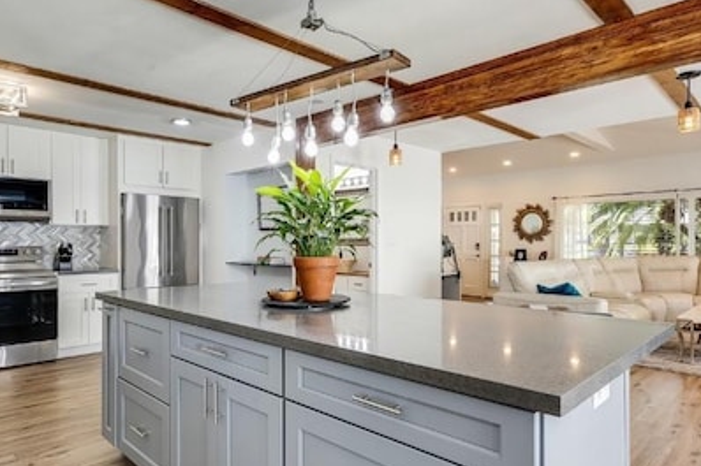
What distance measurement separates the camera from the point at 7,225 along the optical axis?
4705 millimetres

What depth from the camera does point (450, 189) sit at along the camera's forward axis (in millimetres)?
10459

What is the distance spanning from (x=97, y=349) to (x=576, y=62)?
4816 mm

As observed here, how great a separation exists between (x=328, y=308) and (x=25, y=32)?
2.22m

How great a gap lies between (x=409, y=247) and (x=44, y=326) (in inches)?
146

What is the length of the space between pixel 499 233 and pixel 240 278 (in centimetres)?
571

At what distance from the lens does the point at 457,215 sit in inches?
406

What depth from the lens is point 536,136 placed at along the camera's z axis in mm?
5320

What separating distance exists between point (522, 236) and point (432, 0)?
7.47m

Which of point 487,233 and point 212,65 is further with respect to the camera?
point 487,233

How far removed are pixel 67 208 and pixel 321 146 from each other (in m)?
2.58

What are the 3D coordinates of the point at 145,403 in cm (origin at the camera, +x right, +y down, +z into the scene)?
(-93, 78, 227)

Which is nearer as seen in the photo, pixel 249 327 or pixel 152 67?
pixel 249 327

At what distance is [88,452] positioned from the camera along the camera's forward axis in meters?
2.69

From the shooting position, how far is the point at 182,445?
202 cm

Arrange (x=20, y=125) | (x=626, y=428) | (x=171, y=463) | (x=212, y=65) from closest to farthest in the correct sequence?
(x=626, y=428) → (x=171, y=463) → (x=212, y=65) → (x=20, y=125)

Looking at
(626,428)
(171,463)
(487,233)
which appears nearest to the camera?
(626,428)

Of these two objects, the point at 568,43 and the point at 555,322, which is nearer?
the point at 555,322

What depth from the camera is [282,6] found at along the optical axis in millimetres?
2439

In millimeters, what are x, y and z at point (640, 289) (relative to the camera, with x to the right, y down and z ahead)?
(3831, 751, 7014)

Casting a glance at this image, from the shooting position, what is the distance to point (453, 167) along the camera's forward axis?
903cm

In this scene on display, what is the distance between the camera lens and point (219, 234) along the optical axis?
18.5ft

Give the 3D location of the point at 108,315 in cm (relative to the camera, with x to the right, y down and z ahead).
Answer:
(-127, 43, 260)
